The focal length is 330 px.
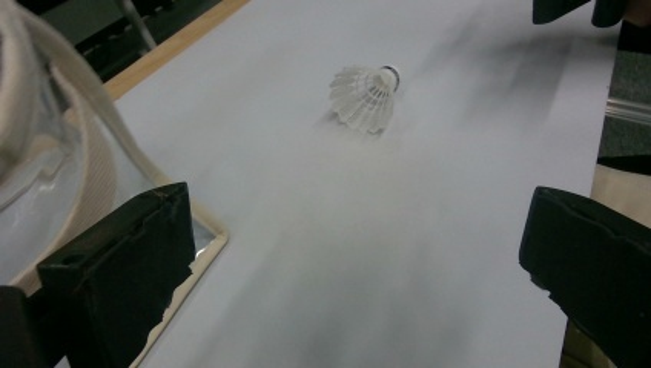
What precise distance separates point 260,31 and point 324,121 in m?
0.227

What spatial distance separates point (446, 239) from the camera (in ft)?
0.787

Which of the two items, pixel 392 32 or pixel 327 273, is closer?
pixel 327 273

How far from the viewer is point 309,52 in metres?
0.418

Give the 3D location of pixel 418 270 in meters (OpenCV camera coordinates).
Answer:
(0.064, 0.059, 0.229)

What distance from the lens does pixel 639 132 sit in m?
1.058

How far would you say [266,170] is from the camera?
30.4 centimetres

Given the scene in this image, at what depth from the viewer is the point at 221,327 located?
222mm

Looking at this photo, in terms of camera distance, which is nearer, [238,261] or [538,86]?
[238,261]

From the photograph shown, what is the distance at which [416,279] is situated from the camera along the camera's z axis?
0.225 meters

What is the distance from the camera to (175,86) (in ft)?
1.359

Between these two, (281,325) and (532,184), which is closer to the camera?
(281,325)

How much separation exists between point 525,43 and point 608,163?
6.12 inches

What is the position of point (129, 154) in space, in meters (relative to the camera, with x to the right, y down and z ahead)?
(-0.120, -0.019, 0.204)

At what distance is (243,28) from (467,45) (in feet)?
1.017

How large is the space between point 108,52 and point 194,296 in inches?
81.57

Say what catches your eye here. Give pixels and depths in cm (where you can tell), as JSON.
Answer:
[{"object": "shuttlecock", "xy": [366, 95], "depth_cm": 33.7}, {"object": "bag", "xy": [46, 154]}]

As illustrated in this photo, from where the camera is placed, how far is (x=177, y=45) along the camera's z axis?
0.526 metres
